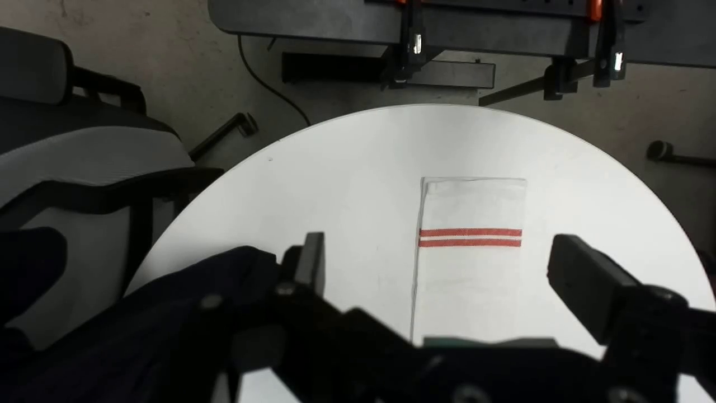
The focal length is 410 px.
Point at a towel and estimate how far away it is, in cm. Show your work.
Pixel: (469, 268)
Edge pixels: (416, 257), (520, 262)
Size in the image = sqrt((520 - 416)**2 + (262 - 257)**2) = 104 px
Actual size ~ 15.3 cm
Depth = focal length * actual size / size in the image = 410 * 15.3 / 104 = 60.3 cm
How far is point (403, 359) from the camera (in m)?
0.083
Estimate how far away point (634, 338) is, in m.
0.088
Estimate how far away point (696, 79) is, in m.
1.519
